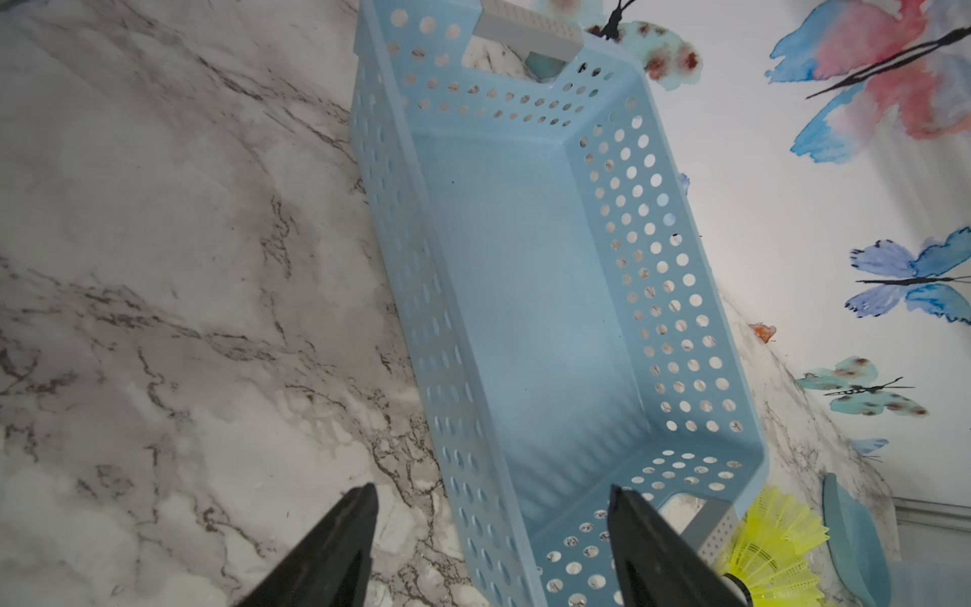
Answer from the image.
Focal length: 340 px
Query: State whether the fingertips appear to the right or left of the neon yellow shuttlecock located at <780, 532> in the image.
Result: Left
Query: The light blue storage box located at <578, 370> doesn't move. Which direction in the frame, up or down, does the neon yellow shuttlecock located at <780, 532> have to travel to reach it?
Result: Up
Query: Moving the light blue storage box located at <578, 370> toward the neon yellow shuttlecock located at <780, 532>: is that a move to the left or to the right in this view?
Result: Right
